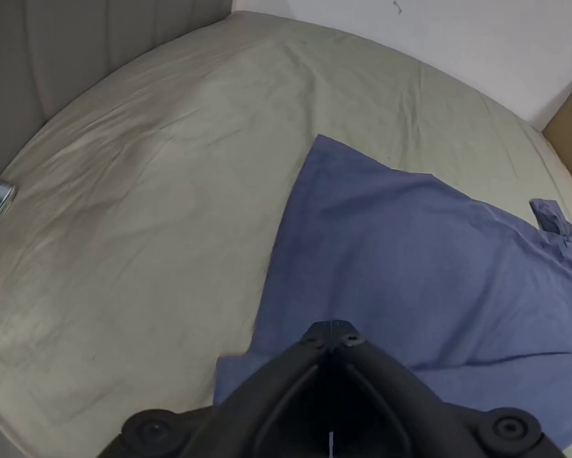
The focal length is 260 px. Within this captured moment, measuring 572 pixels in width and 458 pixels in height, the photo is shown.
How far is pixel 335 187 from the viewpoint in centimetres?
27.4

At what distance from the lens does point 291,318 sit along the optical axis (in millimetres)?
195

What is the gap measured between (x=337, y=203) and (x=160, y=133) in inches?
8.99

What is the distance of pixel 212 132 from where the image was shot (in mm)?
299

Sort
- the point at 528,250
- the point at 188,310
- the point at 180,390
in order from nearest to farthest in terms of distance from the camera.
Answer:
the point at 180,390 → the point at 188,310 → the point at 528,250

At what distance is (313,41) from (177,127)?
1.714ft

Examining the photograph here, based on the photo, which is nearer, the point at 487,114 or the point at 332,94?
the point at 332,94

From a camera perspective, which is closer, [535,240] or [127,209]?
[127,209]

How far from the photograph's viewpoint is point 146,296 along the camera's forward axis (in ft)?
0.61

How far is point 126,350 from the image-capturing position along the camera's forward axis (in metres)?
0.16

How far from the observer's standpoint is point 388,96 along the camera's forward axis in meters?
0.45

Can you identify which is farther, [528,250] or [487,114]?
[487,114]

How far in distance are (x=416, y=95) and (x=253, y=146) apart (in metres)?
0.44

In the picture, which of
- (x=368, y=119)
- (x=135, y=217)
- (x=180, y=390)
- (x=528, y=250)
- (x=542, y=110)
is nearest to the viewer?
(x=180, y=390)

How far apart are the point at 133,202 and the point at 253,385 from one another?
222 mm

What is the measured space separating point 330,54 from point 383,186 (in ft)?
1.52

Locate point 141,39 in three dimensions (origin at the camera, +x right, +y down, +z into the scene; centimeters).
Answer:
(-32.1, -38.1, 39.9)

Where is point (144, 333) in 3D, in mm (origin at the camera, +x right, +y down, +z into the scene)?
(-108, 77, 169)

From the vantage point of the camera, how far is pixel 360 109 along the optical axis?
39.2 centimetres

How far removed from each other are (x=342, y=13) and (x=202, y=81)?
2.314 feet

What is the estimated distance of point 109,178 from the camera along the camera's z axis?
9.39 inches

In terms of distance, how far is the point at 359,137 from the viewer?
0.34m
